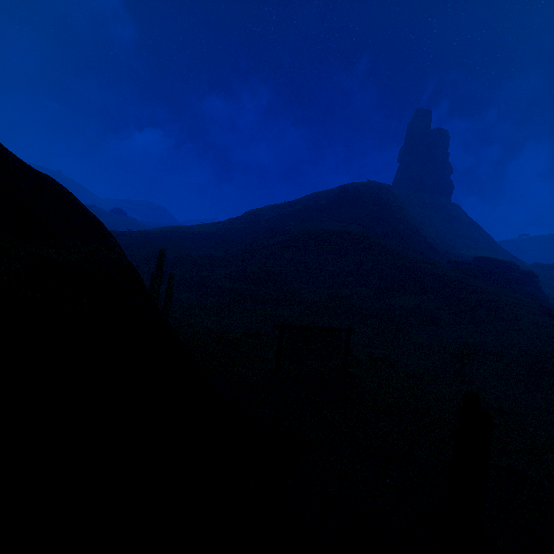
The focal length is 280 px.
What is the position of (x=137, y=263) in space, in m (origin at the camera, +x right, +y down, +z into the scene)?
(-17.02, -1.68, 34.57)

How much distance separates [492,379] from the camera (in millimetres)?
14656

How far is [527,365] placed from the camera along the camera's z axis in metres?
16.6

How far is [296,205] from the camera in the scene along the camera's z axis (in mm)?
54113

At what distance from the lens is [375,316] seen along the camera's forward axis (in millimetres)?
24481

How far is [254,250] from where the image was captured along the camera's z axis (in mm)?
37034

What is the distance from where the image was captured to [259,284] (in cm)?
2963

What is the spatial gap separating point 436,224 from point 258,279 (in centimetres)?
5405

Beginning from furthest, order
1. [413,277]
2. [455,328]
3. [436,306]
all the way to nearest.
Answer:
[413,277] > [436,306] > [455,328]

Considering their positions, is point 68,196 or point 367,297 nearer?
point 68,196

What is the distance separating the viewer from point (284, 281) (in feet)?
98.8

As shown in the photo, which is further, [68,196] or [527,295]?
[527,295]

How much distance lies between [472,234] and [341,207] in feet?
154

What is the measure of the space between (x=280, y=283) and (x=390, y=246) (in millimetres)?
15942

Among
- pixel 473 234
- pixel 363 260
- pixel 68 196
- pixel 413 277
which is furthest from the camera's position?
pixel 473 234

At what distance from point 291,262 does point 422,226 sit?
40423mm

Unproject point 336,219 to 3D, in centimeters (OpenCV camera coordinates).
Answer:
(982, -936, 4641)

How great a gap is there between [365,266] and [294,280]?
8775 millimetres

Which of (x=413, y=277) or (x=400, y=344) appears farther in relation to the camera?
(x=413, y=277)

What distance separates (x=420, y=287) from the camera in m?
29.0

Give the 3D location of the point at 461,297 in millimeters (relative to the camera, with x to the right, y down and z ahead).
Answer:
(17301, 1948, 26589)

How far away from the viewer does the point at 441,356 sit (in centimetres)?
1784

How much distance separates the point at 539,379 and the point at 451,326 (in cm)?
781
